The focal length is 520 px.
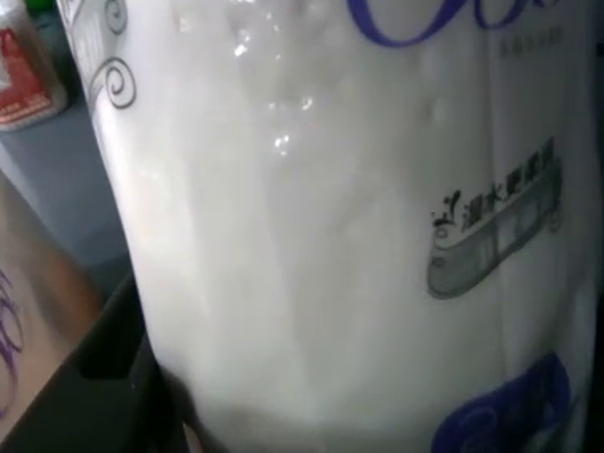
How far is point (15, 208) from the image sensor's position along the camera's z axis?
0.637 feet

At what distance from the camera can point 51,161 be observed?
1.160 ft

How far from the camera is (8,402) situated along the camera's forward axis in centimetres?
12.8

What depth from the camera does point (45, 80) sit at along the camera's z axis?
34.8cm

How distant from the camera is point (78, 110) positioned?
0.390 meters

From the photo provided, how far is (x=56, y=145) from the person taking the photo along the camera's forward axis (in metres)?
0.365

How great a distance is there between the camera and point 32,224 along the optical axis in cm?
20.7

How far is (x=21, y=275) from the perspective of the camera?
0.165 meters

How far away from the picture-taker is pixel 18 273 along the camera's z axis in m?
0.162
